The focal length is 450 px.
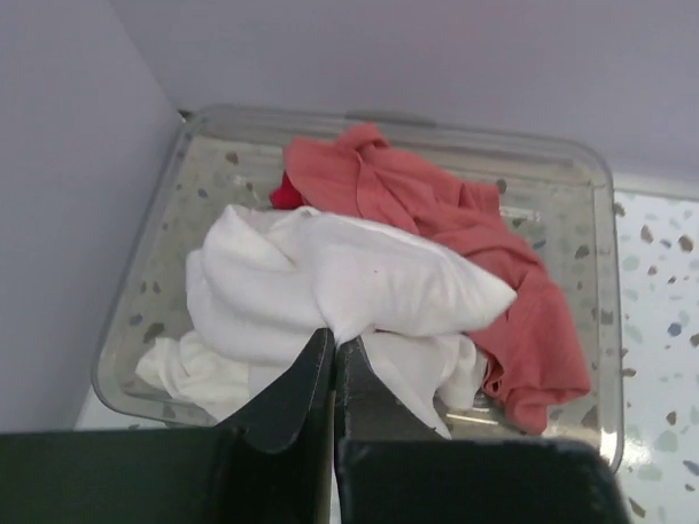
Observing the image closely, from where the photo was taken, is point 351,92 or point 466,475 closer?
point 466,475

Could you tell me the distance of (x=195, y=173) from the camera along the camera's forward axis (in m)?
0.539

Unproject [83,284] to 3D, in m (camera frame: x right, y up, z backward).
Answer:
(-0.273, -0.024, -0.464)

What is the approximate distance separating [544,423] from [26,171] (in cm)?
48.8

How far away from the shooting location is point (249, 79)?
1.612ft

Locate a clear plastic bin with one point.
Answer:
(585, 193)

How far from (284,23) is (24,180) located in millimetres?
262

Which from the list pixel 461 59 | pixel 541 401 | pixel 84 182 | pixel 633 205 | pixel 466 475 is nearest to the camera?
pixel 466 475

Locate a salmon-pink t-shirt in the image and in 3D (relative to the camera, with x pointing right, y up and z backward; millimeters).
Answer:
(448, 210), at (95, 50, -429)

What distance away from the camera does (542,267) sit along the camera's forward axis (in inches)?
16.10

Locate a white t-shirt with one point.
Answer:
(333,279)

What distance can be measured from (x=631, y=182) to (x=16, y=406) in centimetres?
66.2

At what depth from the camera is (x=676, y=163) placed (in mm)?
472

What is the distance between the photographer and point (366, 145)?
16.76 inches

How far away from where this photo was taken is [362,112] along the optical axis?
45.0cm

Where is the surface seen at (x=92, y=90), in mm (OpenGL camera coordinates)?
(-248, 166, -436)

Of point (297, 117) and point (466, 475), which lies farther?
point (297, 117)

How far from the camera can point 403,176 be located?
430mm

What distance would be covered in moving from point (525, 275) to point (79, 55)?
1.484 ft

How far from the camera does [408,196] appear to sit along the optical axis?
1.408ft
